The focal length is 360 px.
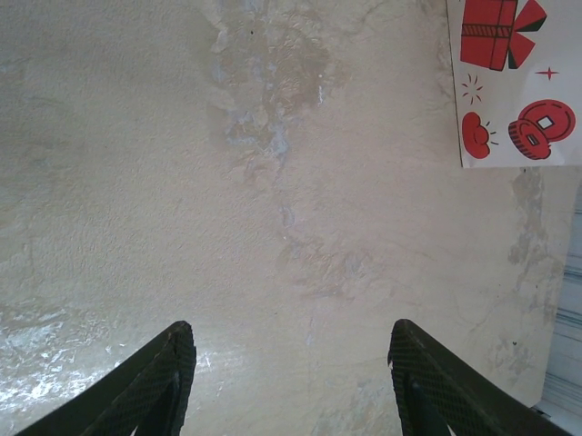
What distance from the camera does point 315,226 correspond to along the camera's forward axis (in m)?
0.232

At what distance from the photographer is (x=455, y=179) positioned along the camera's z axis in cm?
32.6

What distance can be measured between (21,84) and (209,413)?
187 millimetres

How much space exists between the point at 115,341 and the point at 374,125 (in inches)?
8.18

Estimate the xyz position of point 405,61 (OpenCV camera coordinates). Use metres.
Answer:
(0.088, -0.116, 0.264)

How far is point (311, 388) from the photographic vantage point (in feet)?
0.817

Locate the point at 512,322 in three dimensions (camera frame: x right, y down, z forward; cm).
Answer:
(29.0, 13.8, 45.2)

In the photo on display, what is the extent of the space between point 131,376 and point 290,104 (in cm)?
17.4

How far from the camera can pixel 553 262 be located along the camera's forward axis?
51.8 cm

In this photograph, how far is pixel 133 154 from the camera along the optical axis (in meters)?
0.161

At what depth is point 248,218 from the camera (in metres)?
0.201

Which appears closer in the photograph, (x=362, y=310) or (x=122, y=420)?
(x=122, y=420)

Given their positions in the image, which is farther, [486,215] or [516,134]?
[486,215]

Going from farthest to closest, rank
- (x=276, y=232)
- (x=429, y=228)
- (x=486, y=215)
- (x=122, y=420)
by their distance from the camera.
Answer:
1. (x=486, y=215)
2. (x=429, y=228)
3. (x=276, y=232)
4. (x=122, y=420)

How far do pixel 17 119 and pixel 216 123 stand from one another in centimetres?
8.3

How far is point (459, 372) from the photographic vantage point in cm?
6.6

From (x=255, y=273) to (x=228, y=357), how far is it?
51 mm

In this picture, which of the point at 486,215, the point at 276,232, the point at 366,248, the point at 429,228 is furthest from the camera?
the point at 486,215

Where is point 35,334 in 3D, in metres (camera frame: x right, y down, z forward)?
(-0.106, 0.050, 0.147)

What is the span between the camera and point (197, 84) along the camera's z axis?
0.572 ft

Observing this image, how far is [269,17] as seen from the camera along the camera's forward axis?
0.193 meters

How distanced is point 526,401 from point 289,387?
48.8cm

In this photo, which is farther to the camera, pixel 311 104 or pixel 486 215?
pixel 486 215
